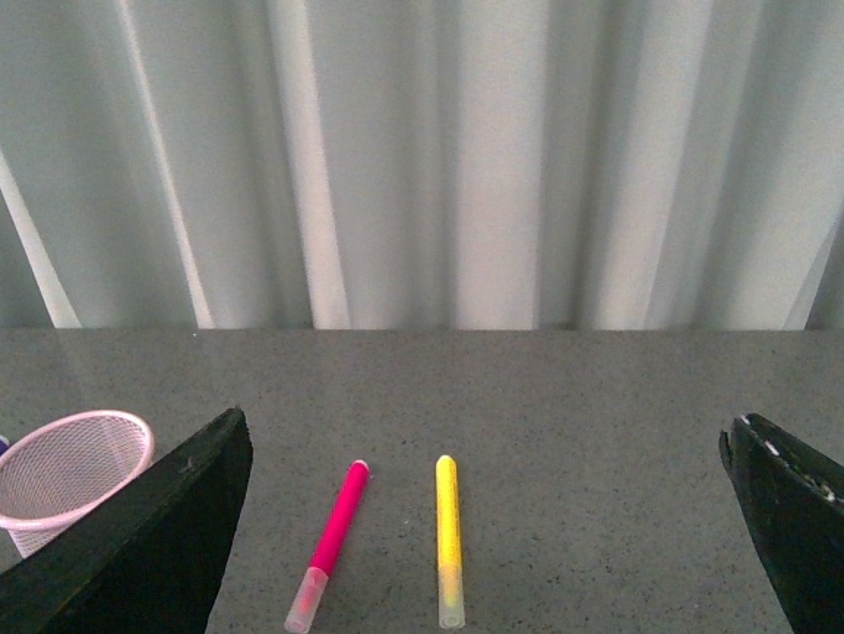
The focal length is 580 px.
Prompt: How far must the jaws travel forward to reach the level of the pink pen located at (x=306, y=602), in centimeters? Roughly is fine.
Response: 14 centimeters from the fingertips.

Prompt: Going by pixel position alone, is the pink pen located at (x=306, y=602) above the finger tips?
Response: No.

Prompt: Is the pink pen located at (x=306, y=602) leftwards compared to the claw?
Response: yes

